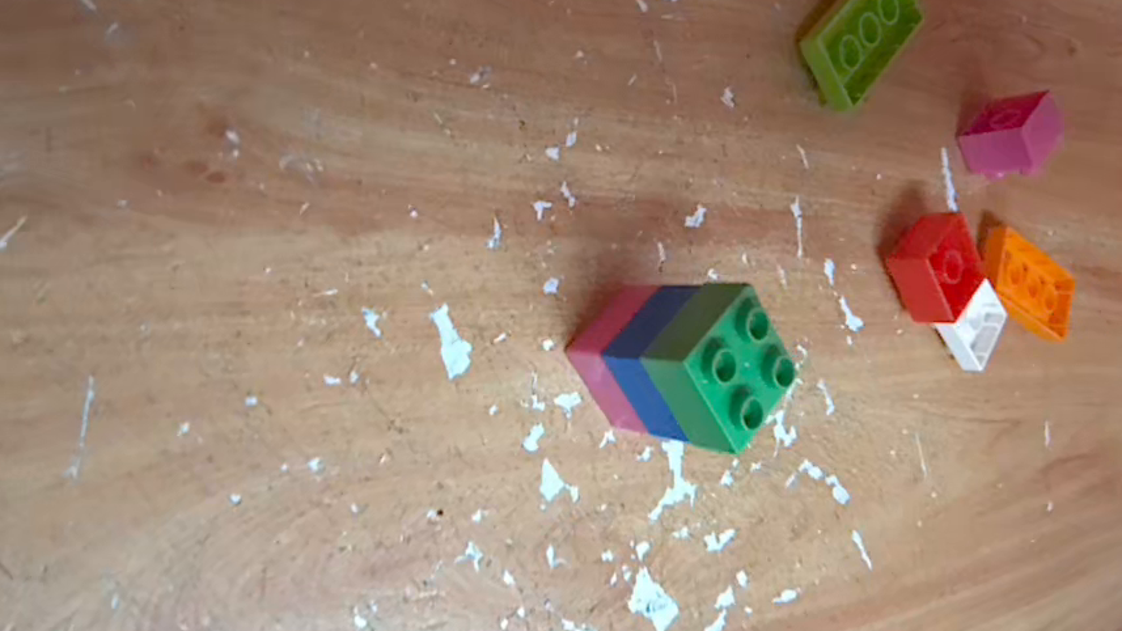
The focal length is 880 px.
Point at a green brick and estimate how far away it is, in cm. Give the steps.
Pixel: (724, 335)
Edge pixels: (685, 309), (760, 427)
Apparent span = √((760 - 685)² + (427 - 309)²) = 140 px
Physical span ≈ 3.6 cm
Distance = focal length × physical span / apparent span = 880 × 3.6 / 140 = 22.6 cm
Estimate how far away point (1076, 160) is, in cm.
46.4
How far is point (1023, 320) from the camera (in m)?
0.412
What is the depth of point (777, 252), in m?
0.332
